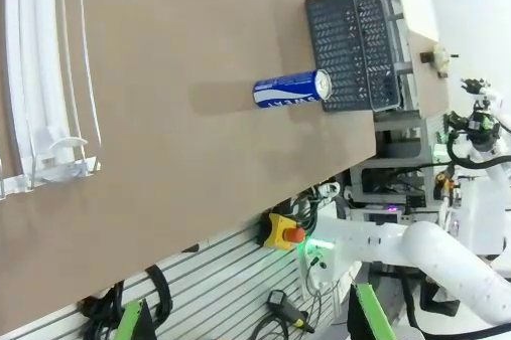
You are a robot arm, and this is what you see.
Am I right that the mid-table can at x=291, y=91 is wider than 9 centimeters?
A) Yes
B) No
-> B)
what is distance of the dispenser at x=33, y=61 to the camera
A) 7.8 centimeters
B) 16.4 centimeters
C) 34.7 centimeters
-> C)
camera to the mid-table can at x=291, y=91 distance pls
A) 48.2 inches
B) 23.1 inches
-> B)
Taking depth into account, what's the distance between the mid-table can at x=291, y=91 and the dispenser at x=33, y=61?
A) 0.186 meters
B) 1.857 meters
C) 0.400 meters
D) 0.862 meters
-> C)
